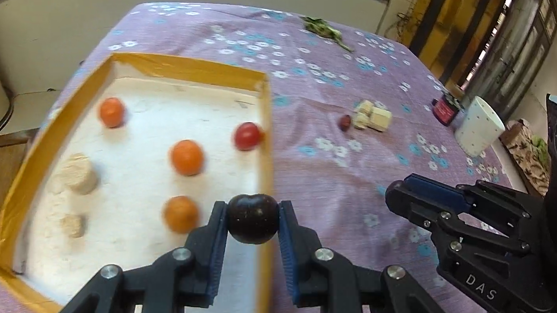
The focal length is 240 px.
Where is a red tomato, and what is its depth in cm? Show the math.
Pixel: (247, 136)
Edge pixels: (236, 147), (257, 126)
Span in the image = √((257 − 236)² + (147 − 126)²) = 30 px
Real span ≈ 3.2 cm
Depth = focal length × real span / span in the image = 240 × 3.2 / 30 = 25.6 cm
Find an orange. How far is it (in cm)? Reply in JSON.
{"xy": [179, 211], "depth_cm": 18.1}
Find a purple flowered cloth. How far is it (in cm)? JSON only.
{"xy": [334, 175], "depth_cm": 26.7}
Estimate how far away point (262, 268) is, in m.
0.164
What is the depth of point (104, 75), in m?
0.278
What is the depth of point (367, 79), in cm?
44.8
